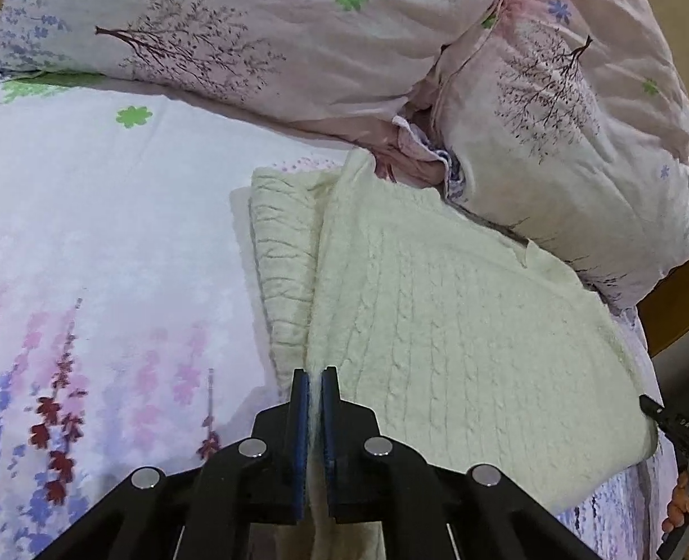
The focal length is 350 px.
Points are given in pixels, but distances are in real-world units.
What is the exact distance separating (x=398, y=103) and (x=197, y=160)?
0.182 m

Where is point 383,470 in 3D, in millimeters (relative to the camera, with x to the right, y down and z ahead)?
(10, 45, 74)

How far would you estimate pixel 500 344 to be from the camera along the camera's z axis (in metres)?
0.190

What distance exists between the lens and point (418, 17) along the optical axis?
0.203m

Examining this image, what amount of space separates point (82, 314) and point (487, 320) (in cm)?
21.0

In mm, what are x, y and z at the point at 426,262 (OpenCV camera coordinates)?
(50, -11, 205)

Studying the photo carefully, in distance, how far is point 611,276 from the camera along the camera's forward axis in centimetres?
37.8

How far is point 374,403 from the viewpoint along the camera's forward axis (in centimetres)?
13.3

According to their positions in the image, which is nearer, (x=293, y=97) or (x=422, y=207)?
(x=293, y=97)

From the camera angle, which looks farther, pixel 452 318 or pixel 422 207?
pixel 422 207

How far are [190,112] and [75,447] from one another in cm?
22.0

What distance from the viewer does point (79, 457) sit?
7.6 centimetres

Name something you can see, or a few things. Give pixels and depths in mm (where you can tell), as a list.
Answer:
- cream cable-knit sweater (458, 332)
- pink flowered quilt (273, 22): 177 mm
- flowered bed sheet (36, 264): 102 mm

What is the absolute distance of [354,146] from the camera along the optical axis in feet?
0.939

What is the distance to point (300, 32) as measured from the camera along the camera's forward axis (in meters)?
0.186

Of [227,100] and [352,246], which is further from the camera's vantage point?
[227,100]

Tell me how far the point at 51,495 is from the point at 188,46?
0.836 feet

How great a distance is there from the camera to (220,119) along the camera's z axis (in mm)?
220
